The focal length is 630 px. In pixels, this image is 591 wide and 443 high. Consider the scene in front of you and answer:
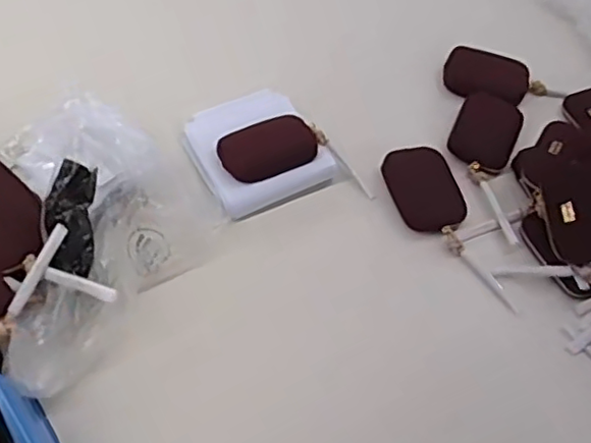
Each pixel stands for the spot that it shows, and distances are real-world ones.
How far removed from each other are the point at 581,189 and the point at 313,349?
363mm

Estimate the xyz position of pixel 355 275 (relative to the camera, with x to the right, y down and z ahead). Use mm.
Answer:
(74, 66, 780)

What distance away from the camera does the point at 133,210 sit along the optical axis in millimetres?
693

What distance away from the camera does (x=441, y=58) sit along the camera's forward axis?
89.3cm

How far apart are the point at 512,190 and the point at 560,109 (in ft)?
0.544

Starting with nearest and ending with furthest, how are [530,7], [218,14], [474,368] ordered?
[474,368] → [218,14] → [530,7]

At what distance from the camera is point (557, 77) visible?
1071mm

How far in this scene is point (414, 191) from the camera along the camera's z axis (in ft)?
2.569

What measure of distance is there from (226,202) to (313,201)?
12.1 centimetres

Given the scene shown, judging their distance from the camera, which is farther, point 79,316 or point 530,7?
point 530,7

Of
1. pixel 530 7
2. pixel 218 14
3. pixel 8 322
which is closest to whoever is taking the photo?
pixel 8 322

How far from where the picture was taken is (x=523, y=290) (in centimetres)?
73.6

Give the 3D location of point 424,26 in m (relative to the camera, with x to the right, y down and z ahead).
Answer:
(0.180, -0.272, 0.879)

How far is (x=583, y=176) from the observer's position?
28.65 inches

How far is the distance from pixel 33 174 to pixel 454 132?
1.774 ft

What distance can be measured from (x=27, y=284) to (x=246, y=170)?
0.276 metres

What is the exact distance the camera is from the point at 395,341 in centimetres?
74.6

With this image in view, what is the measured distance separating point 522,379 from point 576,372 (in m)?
0.059

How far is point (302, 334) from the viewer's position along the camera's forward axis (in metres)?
0.776

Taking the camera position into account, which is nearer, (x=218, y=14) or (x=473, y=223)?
(x=473, y=223)

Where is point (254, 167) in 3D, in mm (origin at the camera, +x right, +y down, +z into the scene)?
(-50, -65, 763)

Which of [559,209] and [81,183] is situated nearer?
[81,183]

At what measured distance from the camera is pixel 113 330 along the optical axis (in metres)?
0.638
